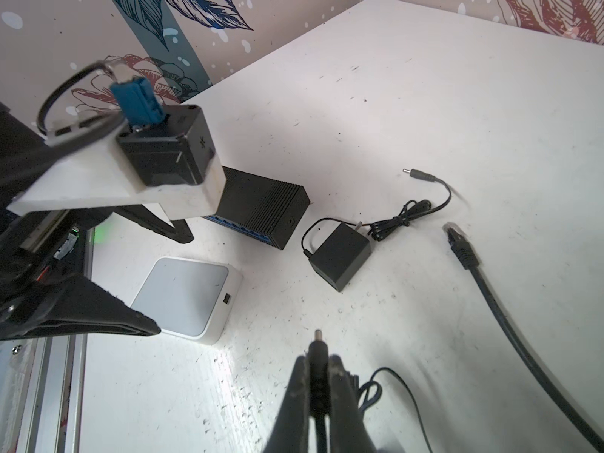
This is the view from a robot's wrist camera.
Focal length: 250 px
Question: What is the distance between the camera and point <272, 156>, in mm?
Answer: It's about 375 millimeters away.

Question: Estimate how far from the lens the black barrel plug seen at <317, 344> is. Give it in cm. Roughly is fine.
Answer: It's 10 centimeters away.

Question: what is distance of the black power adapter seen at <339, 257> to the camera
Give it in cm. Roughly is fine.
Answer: That's 23 centimeters.

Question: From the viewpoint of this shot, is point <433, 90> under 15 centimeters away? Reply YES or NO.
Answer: NO

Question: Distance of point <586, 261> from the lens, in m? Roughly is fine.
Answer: It's about 0.19 meters away.

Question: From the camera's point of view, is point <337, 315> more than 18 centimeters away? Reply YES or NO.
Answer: YES

